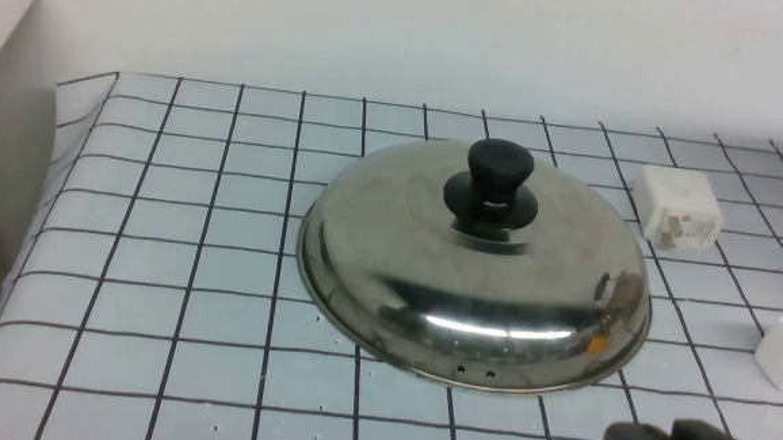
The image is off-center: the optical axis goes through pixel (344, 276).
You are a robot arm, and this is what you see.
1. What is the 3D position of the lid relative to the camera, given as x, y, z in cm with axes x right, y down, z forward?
(7.4, -0.2, 45.7)
